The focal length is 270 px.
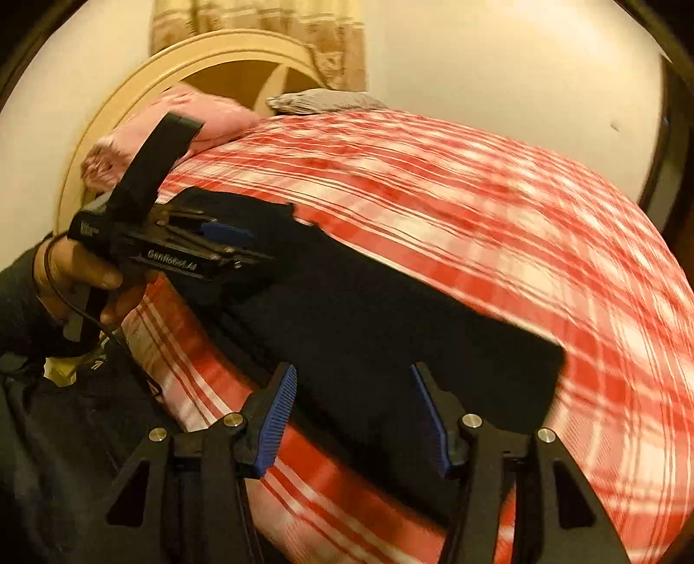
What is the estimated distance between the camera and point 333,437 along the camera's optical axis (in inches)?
6.02

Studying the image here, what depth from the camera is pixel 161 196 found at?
448 millimetres

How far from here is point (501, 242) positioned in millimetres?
303

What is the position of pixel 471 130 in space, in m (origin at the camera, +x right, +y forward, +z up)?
(0.585, 0.997, 0.807)

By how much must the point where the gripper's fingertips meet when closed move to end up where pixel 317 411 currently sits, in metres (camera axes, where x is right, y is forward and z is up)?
(-0.022, 0.034, -0.037)

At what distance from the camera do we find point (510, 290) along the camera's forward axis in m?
0.237

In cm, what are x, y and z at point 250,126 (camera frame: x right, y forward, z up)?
(-37.2, 79.1, 64.4)

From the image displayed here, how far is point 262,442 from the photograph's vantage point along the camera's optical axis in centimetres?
6.6

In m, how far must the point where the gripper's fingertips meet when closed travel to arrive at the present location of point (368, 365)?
0.053

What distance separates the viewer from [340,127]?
0.777 m

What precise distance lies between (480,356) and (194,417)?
232 millimetres

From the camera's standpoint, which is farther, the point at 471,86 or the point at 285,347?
the point at 471,86

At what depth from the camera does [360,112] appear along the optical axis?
1.118m

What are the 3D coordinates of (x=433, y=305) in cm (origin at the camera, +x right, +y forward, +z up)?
(6.8, 21.0, -0.5)

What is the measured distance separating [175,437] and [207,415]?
5.36 inches

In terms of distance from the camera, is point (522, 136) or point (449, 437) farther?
point (522, 136)

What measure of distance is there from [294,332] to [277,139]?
0.724 meters

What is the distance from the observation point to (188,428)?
17.6 centimetres

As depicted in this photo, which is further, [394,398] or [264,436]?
[394,398]

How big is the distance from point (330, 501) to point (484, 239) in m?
0.328

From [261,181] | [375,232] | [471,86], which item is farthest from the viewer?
[471,86]

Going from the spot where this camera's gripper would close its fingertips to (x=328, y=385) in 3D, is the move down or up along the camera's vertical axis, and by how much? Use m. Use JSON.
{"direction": "down", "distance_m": 0.022}

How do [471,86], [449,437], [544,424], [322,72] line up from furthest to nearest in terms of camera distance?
[471,86] > [322,72] > [544,424] > [449,437]

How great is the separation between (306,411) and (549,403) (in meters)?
0.176

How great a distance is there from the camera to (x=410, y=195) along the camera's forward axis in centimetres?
39.2

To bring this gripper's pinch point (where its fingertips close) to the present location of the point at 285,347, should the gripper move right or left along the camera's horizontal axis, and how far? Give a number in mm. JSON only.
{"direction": "left", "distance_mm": 49}

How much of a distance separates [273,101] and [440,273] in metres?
1.415
